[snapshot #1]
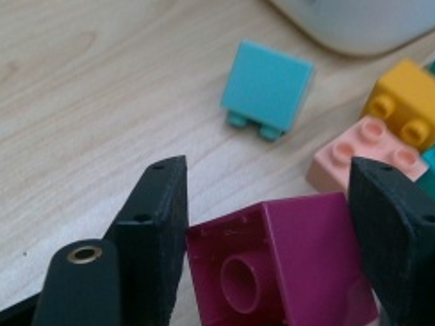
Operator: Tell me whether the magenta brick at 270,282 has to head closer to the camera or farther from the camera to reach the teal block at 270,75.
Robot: Farther
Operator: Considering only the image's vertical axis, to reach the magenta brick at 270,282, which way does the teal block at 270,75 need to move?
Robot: Down
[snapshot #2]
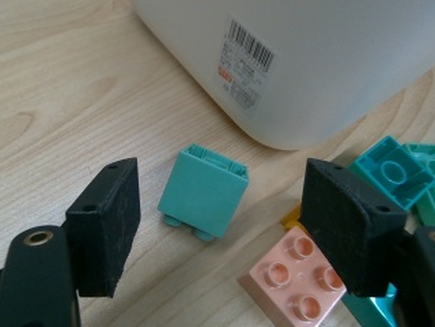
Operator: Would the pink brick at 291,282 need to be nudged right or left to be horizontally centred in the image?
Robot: Left
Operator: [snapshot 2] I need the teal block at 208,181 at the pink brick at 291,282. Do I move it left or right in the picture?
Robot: Right
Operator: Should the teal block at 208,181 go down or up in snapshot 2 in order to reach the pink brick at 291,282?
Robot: Down
